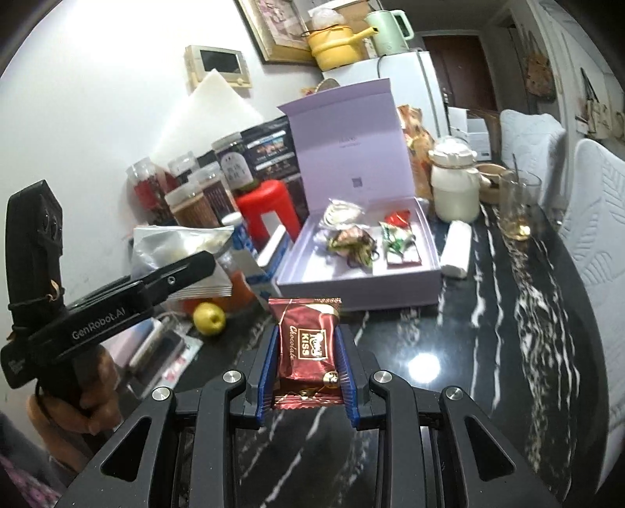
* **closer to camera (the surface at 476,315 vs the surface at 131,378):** The surface at 476,315.
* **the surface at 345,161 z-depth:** 0.44 metres.
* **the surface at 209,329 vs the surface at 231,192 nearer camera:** The surface at 209,329.
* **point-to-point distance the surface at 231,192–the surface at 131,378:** 0.41 metres.
